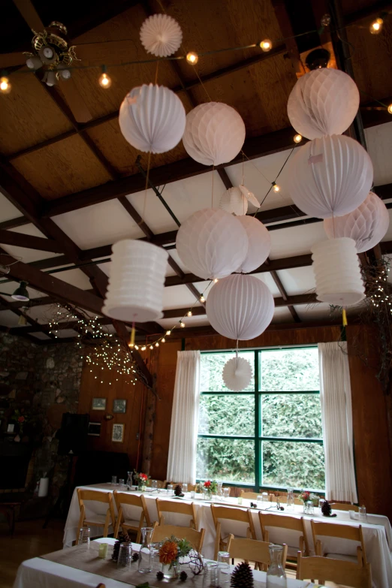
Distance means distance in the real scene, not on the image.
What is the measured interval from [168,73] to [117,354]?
5.75m

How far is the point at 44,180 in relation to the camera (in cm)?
567

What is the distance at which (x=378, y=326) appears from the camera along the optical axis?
618 cm

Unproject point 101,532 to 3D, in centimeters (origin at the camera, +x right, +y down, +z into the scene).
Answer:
(-143, 360, 607)

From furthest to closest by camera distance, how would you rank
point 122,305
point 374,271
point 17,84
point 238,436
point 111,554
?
point 238,436, point 374,271, point 17,84, point 111,554, point 122,305

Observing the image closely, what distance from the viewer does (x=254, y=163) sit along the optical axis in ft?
15.8

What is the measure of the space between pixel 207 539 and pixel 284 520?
45.7 inches

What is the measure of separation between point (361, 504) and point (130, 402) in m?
4.67

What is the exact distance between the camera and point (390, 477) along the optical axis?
5922 mm

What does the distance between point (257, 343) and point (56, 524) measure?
16.4 ft

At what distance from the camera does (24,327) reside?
31.2ft

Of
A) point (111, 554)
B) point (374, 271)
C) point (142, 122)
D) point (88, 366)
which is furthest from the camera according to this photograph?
point (88, 366)

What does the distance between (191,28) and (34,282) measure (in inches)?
145

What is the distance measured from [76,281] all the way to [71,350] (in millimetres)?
2610

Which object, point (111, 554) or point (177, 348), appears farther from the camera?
point (177, 348)

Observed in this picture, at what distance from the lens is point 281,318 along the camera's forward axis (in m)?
7.52

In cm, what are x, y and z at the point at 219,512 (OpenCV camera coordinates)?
(27, 249, 460)

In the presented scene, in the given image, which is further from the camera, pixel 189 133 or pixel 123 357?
pixel 123 357

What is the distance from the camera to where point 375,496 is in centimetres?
593

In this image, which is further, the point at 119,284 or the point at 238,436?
the point at 238,436

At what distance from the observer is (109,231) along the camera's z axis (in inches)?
246

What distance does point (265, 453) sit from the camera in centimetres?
697

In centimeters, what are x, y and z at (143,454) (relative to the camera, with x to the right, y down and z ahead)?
(-104, 316, 794)
